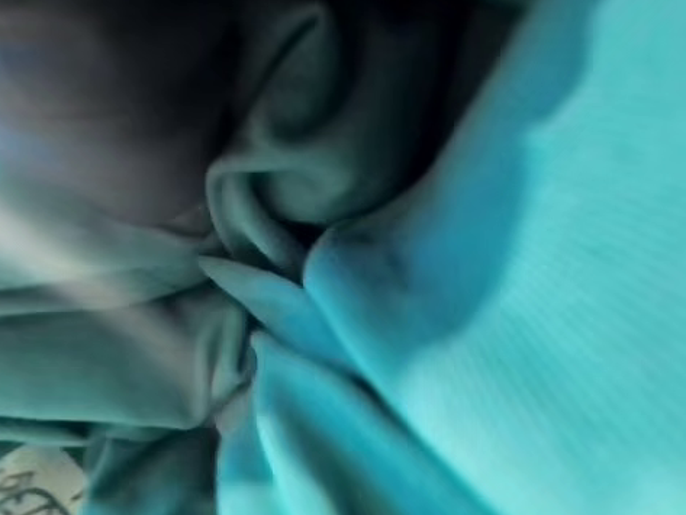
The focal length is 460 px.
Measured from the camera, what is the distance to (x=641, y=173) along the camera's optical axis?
6.6 cm

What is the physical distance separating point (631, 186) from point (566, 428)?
3.7 centimetres

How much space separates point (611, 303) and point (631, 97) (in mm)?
28

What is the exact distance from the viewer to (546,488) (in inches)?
3.05

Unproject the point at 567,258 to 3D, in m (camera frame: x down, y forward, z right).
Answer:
(0.000, 0.074, 0.034)

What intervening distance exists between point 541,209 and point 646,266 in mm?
16

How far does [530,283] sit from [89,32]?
0.263ft

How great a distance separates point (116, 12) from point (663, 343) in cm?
8.9

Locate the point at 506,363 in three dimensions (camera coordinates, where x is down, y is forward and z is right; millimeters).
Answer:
(18, 79, 27)

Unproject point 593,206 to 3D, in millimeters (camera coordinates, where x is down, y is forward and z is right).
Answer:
(-7, 71, 36)

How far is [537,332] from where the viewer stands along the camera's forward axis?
7.7cm

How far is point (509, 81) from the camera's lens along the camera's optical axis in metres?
0.077

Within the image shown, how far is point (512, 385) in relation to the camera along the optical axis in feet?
0.255

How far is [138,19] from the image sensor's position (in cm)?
6.7

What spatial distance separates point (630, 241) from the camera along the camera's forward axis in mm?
68

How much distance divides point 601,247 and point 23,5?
0.321ft

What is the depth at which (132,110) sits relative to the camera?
82mm

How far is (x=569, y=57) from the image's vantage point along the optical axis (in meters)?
0.069
